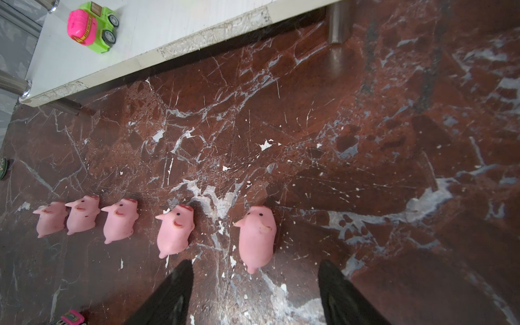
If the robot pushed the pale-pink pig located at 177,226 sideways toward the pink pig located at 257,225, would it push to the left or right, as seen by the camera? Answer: right
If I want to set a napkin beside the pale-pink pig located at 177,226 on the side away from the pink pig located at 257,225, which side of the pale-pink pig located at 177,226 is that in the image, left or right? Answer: left
